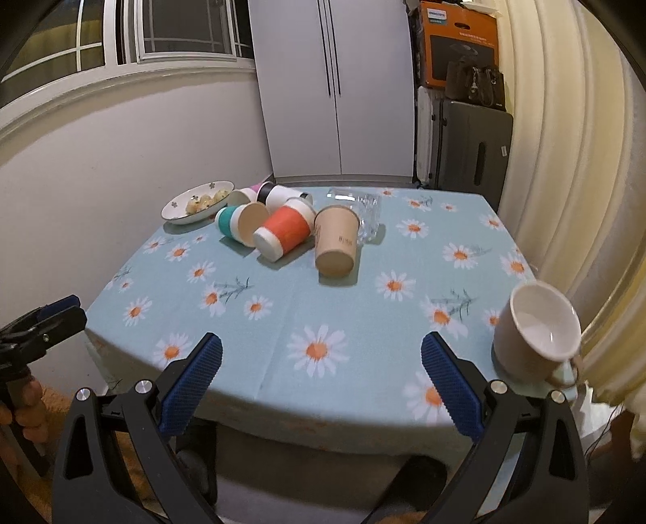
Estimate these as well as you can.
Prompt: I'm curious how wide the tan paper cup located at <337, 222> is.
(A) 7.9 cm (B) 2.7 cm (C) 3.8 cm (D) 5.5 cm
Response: D

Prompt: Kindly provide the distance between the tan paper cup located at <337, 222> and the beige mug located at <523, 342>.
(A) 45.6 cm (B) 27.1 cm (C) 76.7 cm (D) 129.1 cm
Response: B

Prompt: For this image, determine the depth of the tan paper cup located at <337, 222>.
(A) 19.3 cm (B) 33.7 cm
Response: B

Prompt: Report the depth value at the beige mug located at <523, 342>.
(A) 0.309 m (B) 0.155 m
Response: B

